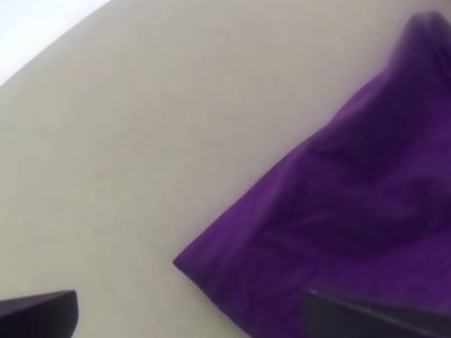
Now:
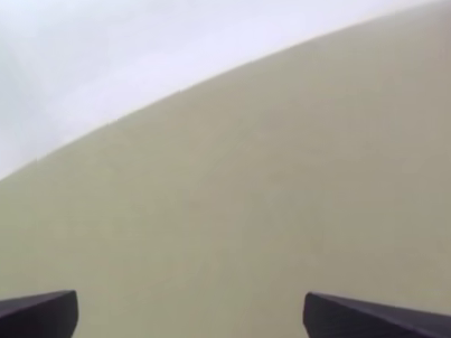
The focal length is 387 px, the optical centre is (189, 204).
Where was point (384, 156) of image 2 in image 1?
[279, 85]
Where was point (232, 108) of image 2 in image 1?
[82, 72]
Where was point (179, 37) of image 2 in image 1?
[21, 3]
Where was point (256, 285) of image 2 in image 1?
[147, 290]
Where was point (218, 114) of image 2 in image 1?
[67, 85]
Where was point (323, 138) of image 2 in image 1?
[197, 80]
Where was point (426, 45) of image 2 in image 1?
out of view
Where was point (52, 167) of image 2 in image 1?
out of view
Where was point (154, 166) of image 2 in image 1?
[6, 169]
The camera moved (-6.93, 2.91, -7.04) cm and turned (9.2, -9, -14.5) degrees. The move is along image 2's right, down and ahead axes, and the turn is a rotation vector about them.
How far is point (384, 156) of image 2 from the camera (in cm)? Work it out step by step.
In image 1: (279, 85)
Lens distortion: too large to triangulate
Depth by eye: about 38.6 cm
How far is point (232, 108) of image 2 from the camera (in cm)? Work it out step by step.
In image 1: (82, 72)
Lens distortion: too large to triangulate
Depth by eye: about 44.1 cm
